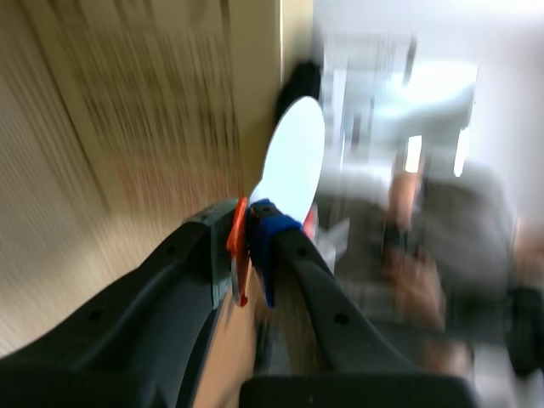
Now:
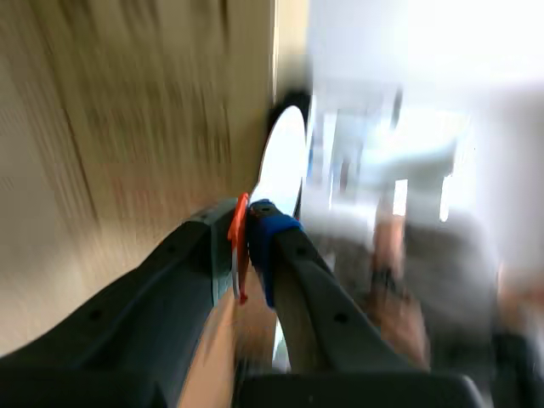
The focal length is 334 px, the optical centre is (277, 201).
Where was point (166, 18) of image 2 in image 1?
[160, 0]
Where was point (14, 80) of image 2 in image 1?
[6, 76]
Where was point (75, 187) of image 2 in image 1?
[82, 179]
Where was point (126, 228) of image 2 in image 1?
[137, 215]
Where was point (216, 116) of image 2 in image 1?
[221, 104]
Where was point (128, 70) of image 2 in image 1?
[125, 57]
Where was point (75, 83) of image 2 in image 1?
[70, 73]
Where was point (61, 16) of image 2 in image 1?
[47, 1]
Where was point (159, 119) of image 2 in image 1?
[161, 108]
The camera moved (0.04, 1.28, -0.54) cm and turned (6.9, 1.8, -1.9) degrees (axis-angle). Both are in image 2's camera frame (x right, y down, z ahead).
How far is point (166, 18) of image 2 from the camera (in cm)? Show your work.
Same point in image 1: (160, 0)
Lens distortion: small
Corrected for the turn = (160, 0) rotated by (-6.9, -1.8, 1.9) degrees = (162, 46)
Disparity in y = 46 - 18 = 28 px
Pixels from centre = 46 - 201 = -155 px
Depth = (focal length * move down - pixels from centre * move ahead) / disparity = (334 * 1.28 - (-155) * (-0.54)) / 28 = (427.52 - 83.7) / 28 = 343.82 / 28 = 12.3 cm
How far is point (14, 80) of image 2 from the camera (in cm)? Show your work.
Same point in image 1: (6, 76)
Lens distortion: small
Corrected for the turn = (6, 76) rotated by (-6.9, -1.8, 1.9) degrees = (3, 109)
Disparity in y = 109 - 80 = 29 px
Pixels from centre = 109 - 201 = -92 px
Depth = (focal length * move down - pixels from centre * move ahead) / disparity = (334 * 1.28 - (-92) * (-0.54)) / 29 = (427.52 - 49.68) / 29 = 377.84 / 29 = 13.0 cm
